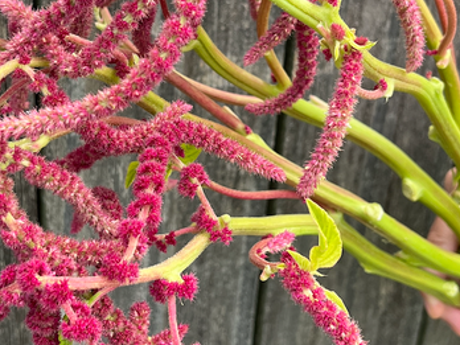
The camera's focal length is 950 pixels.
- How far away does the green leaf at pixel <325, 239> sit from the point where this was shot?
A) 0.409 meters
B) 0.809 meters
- A) 0.409 meters
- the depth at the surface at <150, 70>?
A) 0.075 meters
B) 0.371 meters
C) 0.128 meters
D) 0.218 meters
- B) 0.371 meters
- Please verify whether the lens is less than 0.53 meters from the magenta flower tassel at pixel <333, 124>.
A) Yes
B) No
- A) Yes
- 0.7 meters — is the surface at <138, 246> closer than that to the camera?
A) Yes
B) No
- A) Yes
